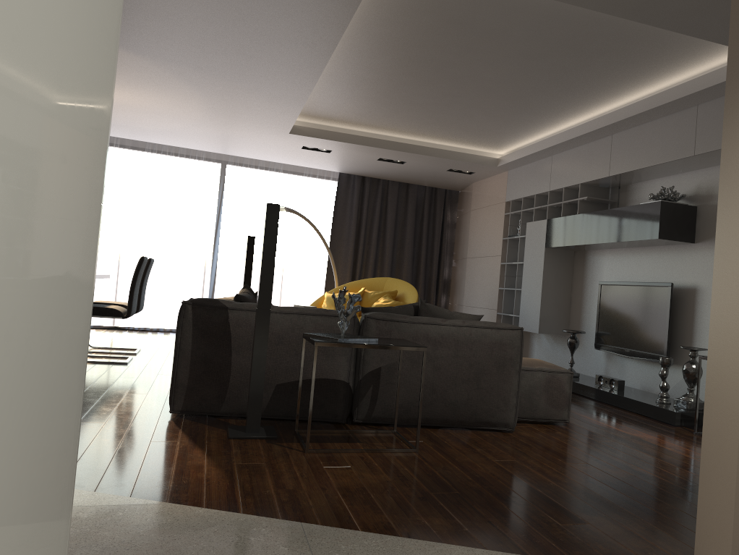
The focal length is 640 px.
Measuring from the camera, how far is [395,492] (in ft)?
8.88

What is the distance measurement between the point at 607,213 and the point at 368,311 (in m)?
2.86

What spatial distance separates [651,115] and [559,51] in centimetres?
121

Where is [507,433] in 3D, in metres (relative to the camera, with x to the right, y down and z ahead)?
(0.88, 0.99, 4.01)

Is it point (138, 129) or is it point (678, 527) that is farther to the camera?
point (138, 129)

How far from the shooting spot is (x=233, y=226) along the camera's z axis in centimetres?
951

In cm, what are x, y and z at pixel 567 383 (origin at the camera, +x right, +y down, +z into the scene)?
(138, 74, 433)

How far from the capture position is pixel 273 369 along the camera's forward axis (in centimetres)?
387

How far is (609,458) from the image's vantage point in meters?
3.50

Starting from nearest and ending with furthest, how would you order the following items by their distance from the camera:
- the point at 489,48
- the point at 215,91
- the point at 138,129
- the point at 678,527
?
the point at 678,527 → the point at 489,48 → the point at 215,91 → the point at 138,129

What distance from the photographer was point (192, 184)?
931 cm

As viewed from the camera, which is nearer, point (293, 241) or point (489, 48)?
point (489, 48)

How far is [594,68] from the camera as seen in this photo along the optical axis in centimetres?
475

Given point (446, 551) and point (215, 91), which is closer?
point (446, 551)

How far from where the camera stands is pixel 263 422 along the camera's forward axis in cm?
388

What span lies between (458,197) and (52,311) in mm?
9512

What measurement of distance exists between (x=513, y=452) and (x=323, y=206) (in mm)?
6863

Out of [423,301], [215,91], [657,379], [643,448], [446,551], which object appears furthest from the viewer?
[215,91]

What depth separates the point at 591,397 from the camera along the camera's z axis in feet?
18.6

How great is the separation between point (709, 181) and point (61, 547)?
5323 mm

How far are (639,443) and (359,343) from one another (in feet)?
6.62

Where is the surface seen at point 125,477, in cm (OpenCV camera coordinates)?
(-99, 81, 273)

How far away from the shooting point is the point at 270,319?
3921 mm
